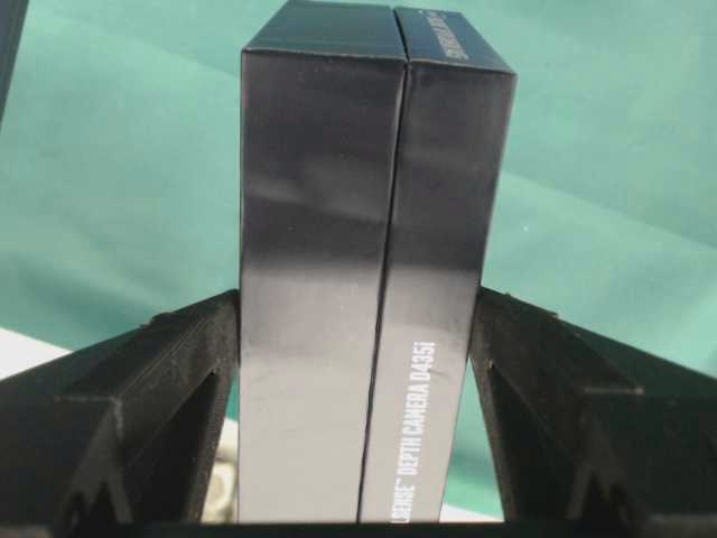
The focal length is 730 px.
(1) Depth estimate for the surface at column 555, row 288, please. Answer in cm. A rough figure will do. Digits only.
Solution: 47
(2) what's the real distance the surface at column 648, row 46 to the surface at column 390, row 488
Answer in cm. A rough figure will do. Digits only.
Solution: 36
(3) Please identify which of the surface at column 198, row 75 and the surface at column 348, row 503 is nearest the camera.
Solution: surface at column 348, row 503
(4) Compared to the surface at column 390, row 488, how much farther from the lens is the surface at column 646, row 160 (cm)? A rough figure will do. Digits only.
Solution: 27
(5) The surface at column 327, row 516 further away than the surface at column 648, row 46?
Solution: Nope
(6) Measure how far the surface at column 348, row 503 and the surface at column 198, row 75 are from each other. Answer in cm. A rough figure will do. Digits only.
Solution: 35
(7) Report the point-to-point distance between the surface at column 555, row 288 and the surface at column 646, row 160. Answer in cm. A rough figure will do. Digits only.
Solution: 10
